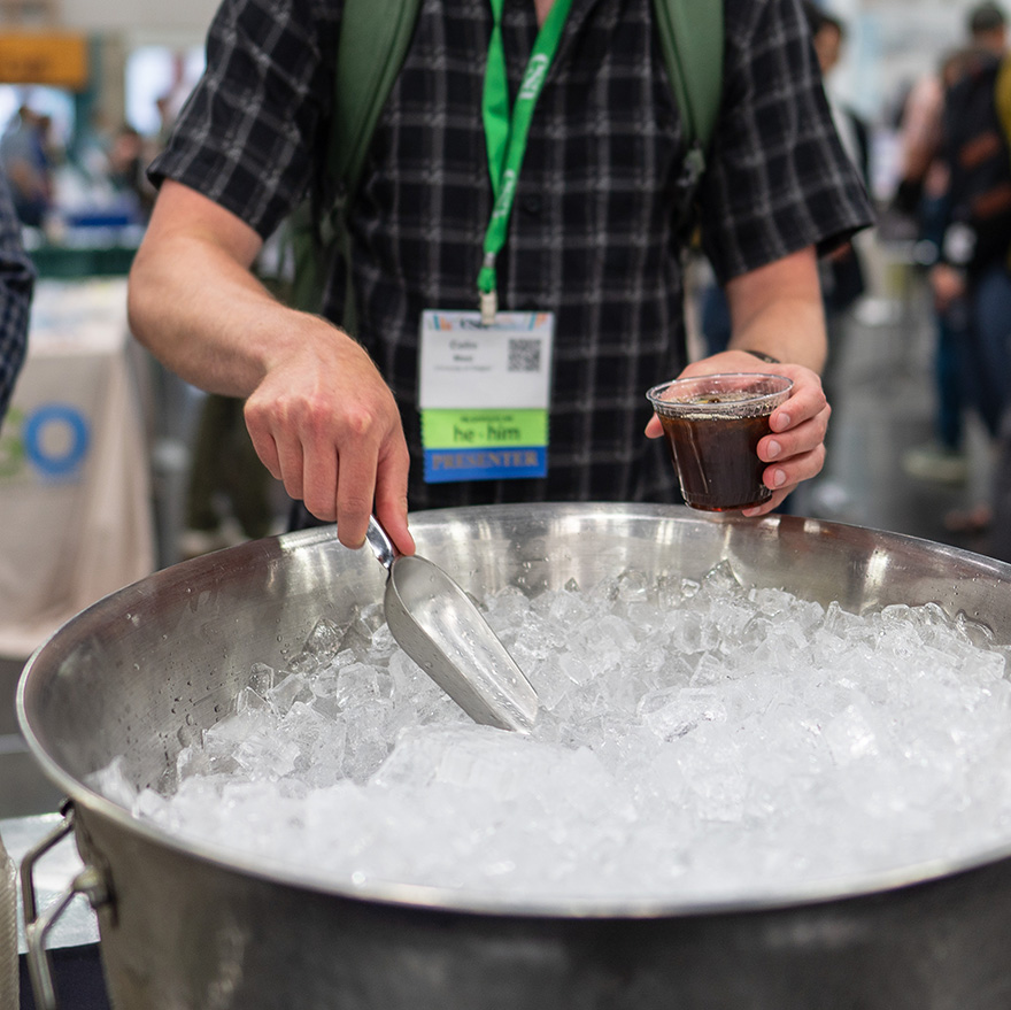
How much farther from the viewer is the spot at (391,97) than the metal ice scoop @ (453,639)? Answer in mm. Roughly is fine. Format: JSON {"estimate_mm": 268}
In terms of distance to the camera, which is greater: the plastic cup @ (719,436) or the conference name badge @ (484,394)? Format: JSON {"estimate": "conference name badge"}
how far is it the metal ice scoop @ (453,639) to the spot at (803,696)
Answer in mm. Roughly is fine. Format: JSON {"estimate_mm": 206}
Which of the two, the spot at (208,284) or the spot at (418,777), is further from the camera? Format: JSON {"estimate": "spot at (208,284)"}
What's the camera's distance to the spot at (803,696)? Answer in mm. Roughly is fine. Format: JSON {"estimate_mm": 918}
